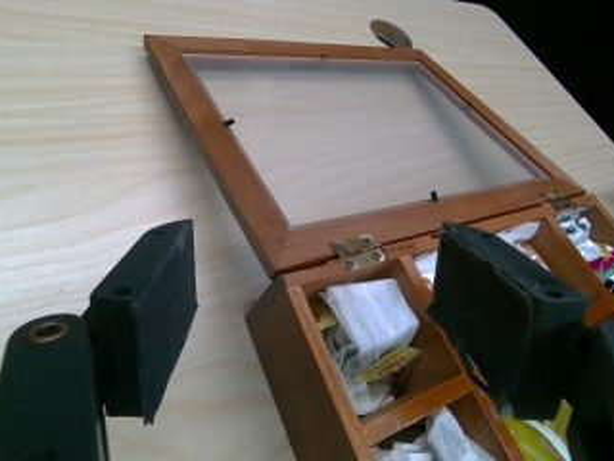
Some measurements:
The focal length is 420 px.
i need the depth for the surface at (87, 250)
0.190 m

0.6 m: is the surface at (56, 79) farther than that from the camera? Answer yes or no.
no

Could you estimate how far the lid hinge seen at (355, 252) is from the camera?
0.189 m

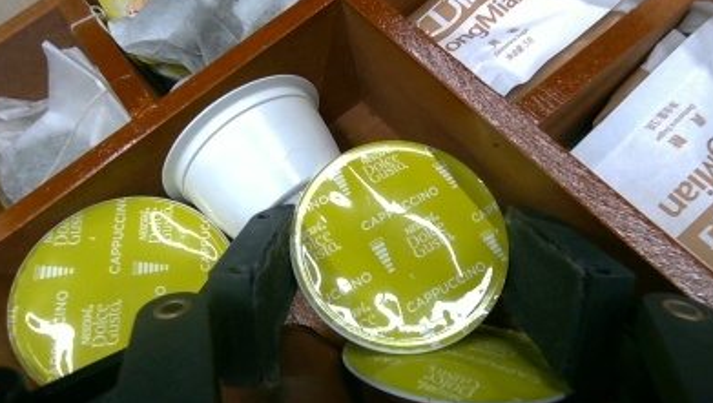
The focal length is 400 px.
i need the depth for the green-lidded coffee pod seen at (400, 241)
0.083 m

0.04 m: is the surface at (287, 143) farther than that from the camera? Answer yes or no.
yes

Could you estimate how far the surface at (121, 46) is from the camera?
0.113 m

